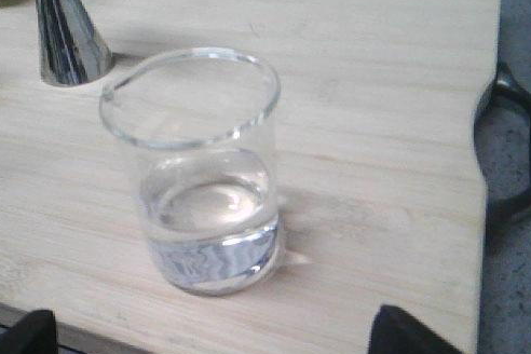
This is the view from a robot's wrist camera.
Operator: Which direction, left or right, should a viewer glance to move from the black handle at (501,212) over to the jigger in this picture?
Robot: left
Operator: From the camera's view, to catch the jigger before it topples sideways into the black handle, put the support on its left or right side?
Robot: right
